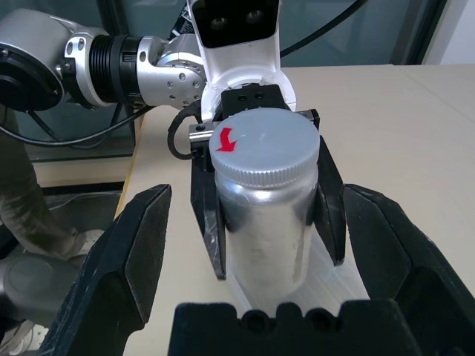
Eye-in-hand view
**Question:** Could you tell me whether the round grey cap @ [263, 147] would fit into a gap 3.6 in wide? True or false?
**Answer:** True

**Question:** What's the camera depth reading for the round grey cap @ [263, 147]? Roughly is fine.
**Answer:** 5 in

